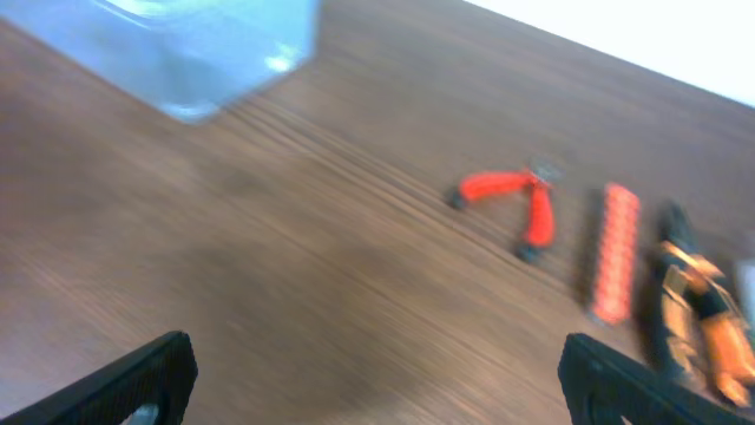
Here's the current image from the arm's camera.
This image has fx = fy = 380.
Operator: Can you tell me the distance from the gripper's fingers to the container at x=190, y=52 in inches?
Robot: around 10 in
